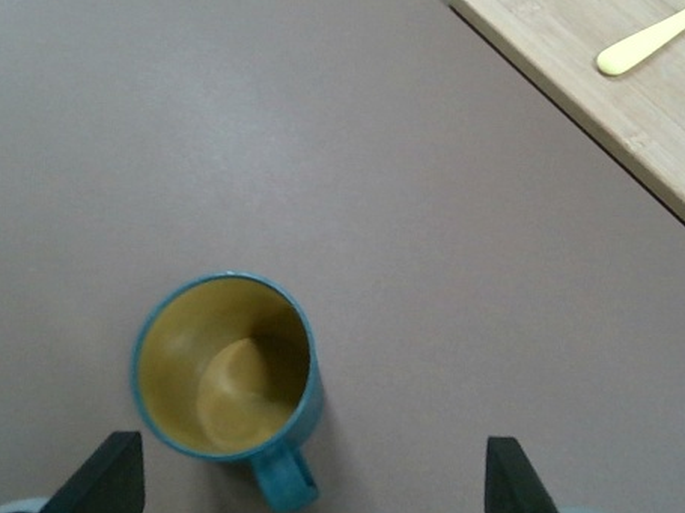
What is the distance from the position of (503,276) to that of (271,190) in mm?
164

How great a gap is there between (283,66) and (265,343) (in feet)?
0.709

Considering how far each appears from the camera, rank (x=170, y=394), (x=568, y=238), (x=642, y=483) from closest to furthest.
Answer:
(x=170, y=394) < (x=642, y=483) < (x=568, y=238)

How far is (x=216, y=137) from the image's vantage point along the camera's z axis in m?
0.419

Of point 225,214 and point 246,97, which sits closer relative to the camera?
point 225,214

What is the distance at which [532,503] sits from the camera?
0.117 metres

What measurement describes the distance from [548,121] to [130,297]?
0.312 meters

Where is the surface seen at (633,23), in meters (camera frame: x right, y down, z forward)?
(0.217, -0.175, 0.427)

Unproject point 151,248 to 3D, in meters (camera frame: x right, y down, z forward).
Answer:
(-0.126, -0.005, 0.387)

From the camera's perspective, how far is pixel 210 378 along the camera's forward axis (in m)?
0.348

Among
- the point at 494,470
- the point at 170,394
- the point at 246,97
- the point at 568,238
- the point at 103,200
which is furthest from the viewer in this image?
the point at 246,97

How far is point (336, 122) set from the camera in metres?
0.421

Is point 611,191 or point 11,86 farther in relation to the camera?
point 11,86

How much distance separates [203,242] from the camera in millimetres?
387

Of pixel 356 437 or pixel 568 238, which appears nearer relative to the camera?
pixel 356 437

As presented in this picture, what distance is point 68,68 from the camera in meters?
0.450

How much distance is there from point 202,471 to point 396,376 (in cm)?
12.3

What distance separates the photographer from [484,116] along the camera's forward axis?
1.369 ft

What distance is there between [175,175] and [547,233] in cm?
25.6

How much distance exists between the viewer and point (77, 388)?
352 millimetres

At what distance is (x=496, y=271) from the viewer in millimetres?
371

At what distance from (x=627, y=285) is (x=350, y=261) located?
17.6 cm

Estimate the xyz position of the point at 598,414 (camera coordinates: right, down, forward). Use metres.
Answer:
(0.148, 0.091, 0.334)
